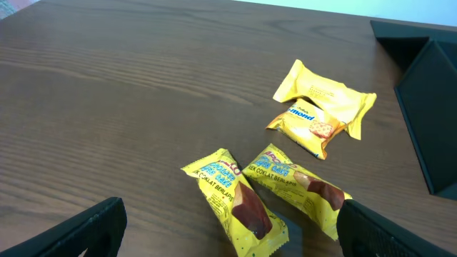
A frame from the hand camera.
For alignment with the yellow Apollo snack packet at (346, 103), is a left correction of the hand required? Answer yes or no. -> No
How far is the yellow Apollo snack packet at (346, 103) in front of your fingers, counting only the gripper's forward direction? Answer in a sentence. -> Depth-wise, along the approach, the yellow Apollo snack packet at (346, 103) lies in front of the fingers by 19.4 cm.
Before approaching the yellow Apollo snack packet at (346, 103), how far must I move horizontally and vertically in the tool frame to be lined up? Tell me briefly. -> You'd move 14.1 cm to the right and 2.3 cm down.
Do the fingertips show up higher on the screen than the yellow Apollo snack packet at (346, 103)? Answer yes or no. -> No.
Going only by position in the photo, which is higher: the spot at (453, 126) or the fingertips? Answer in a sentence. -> The spot at (453, 126) is higher in the photo.
